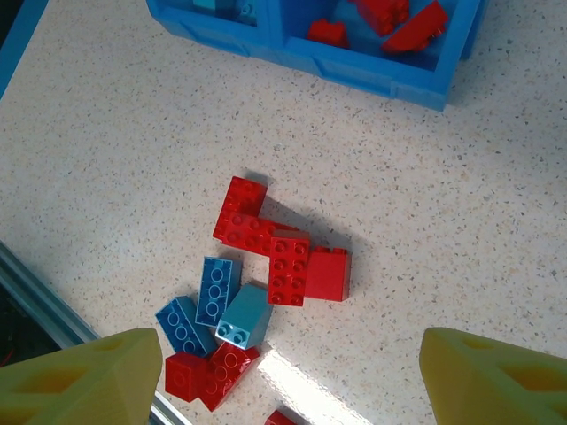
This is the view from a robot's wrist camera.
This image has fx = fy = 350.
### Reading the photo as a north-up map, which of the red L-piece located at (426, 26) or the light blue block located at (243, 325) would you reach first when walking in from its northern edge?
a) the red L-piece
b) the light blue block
a)

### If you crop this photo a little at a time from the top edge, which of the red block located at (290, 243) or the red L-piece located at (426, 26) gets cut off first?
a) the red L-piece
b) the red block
a)

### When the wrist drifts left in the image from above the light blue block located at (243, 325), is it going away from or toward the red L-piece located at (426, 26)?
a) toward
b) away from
b)

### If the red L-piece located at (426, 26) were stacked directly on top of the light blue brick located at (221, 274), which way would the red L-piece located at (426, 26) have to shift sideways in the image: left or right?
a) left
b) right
a)

